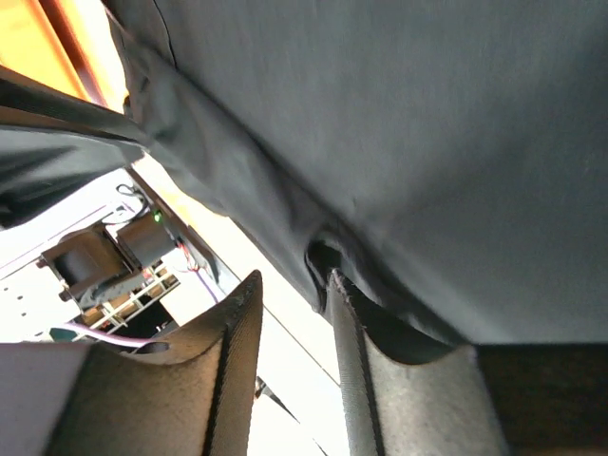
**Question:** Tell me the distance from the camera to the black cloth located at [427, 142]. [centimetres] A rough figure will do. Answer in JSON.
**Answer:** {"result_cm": 10}

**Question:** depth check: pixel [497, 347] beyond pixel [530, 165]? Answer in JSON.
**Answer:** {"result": false}

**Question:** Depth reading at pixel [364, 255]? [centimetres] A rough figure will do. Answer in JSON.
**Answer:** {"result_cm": 16}

